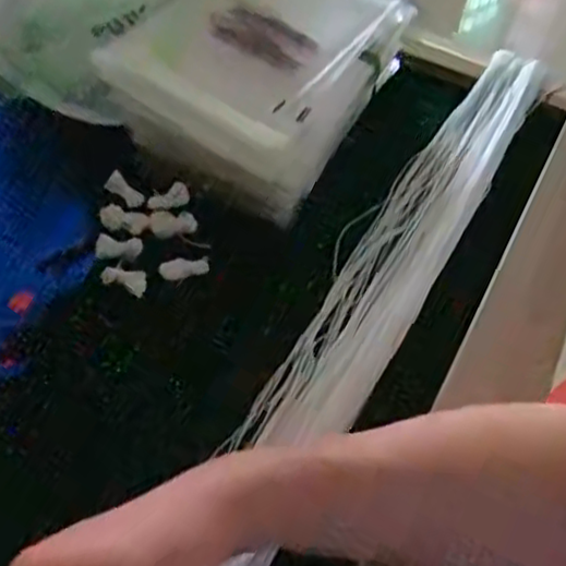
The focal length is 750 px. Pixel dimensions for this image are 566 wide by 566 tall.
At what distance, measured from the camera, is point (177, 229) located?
510mm

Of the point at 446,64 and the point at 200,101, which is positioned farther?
the point at 446,64

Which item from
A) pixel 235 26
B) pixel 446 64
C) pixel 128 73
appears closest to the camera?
pixel 128 73

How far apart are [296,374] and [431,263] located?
152 millimetres

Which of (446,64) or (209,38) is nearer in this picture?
(209,38)

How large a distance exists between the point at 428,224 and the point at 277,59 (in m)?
0.161

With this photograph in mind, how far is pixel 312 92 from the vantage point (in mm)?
502

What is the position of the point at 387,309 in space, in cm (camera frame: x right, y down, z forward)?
(7.2, 1.8, 52.1)

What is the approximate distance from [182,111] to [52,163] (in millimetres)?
103

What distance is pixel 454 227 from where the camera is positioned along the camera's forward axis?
56.2 centimetres

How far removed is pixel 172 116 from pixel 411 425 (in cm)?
25.8

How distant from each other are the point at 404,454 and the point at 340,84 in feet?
0.846

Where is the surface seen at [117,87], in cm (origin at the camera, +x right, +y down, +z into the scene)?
(-11.1, -13.1, 49.4)

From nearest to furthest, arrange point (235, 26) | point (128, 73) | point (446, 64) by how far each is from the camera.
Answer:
point (128, 73)
point (235, 26)
point (446, 64)

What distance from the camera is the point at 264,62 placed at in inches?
20.29

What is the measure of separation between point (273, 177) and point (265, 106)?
0.154ft

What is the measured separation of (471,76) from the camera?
0.633 m

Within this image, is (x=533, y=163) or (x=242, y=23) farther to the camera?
(x=533, y=163)

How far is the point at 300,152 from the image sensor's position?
1.620 ft

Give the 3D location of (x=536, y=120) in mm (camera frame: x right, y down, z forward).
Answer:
(205, -132, 614)

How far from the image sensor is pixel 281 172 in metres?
0.497

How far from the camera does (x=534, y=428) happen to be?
0.384 m

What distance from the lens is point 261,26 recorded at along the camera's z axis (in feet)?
1.762
